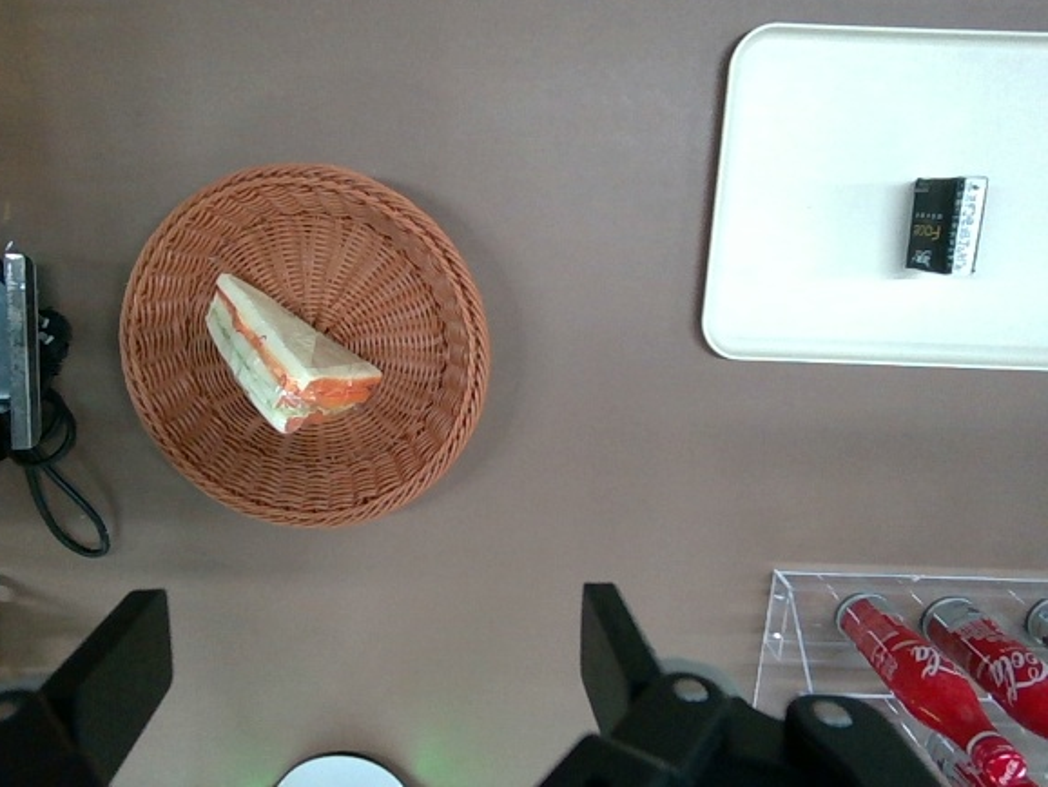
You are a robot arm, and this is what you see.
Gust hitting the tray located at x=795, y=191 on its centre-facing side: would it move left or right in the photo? right
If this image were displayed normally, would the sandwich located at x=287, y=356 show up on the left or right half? left
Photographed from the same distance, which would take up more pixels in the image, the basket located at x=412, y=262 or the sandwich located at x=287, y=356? the basket
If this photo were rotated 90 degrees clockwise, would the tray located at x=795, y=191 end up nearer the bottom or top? bottom
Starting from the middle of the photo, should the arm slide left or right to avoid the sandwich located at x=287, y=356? right
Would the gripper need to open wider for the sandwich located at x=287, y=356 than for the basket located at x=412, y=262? no
